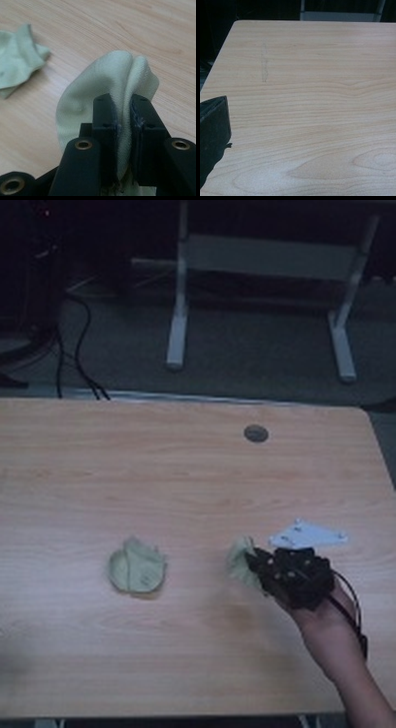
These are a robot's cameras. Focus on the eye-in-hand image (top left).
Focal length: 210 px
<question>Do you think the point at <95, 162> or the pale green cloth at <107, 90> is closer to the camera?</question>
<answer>The point at <95, 162></answer>
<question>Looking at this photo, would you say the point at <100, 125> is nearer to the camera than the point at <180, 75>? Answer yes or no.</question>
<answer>Yes</answer>
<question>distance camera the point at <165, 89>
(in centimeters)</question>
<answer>23.3 cm</answer>
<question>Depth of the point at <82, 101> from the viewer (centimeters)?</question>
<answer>11.5 cm</answer>
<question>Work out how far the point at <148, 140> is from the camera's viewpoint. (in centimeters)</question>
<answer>7.5 cm</answer>
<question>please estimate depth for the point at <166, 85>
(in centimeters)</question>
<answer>23.5 cm</answer>
